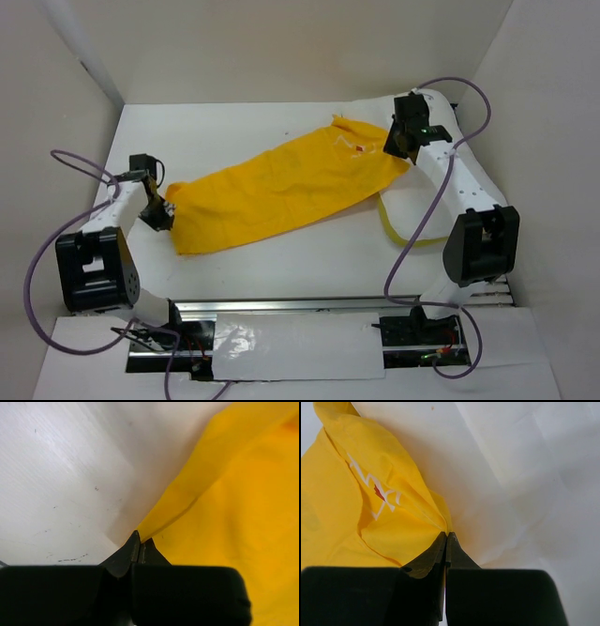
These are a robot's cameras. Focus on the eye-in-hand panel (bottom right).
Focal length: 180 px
Let me know the depth of point column 535, row 591. Round it. -> 3 centimetres
How far does the camera sit from point column 530, row 579? Round it. -> 3 centimetres
What's the camera depth reading for point column 379, row 571? Round it. -> 3 centimetres
Find the depth of point column 314, row 586. Round it. -> 3 centimetres
What's the depth of point column 319, row 610 in this frame? Round it. -> 3 centimetres
Range to point column 485, row 589? Round it. -> 3 centimetres
